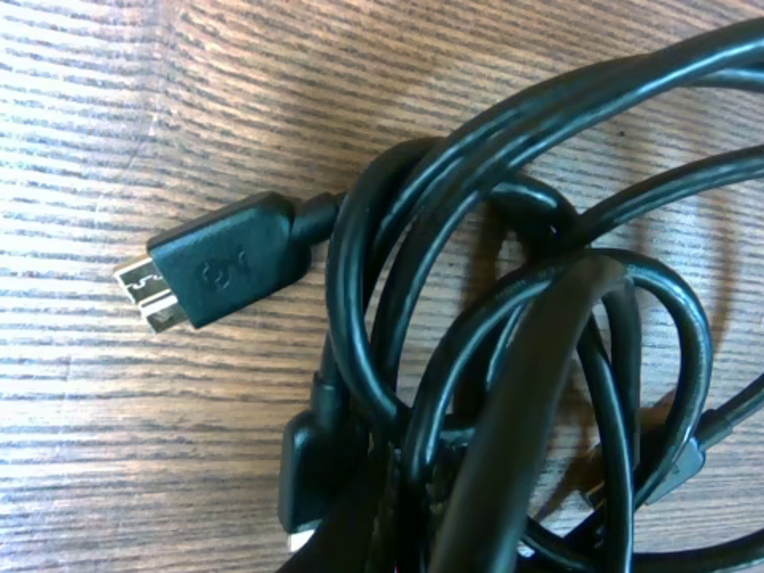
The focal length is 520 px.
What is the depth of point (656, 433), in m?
0.12
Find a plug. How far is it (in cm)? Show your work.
Position in the image: (225, 260)
Opposite edges: (215, 212), (255, 300)
Size in pixels = sqrt((255 - 215)**2 + (300 - 212)**2) = 97 px
Actual size ~ 1.6 cm
Depth = focal length * actual size / size in pixels = 520 * 1.6 / 97 = 8.6 cm
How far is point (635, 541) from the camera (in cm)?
14.4
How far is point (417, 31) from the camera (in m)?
0.09
